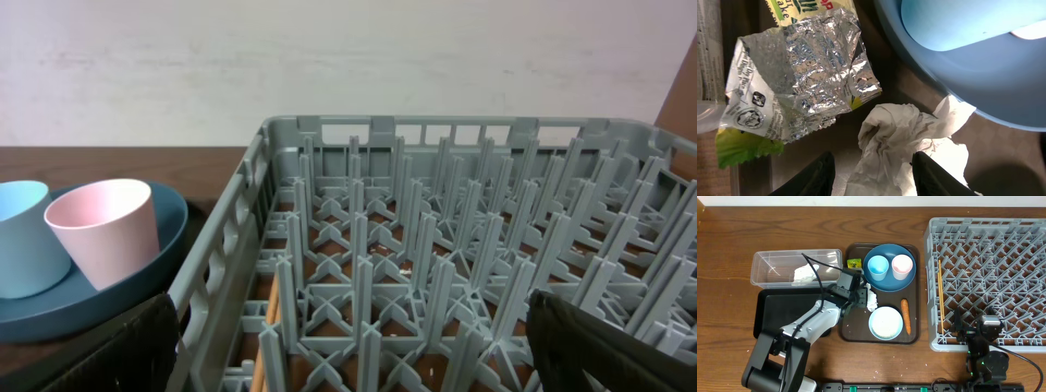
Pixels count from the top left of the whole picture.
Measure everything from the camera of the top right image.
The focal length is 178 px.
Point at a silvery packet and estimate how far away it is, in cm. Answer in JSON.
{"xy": [811, 70], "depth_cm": 11.3}
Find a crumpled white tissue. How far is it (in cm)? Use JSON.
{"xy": [901, 135], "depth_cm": 9.3}
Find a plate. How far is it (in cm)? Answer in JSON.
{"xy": [980, 82], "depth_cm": 13.8}
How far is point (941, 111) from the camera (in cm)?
8.9
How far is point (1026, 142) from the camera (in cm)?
15.0
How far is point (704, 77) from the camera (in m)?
0.082
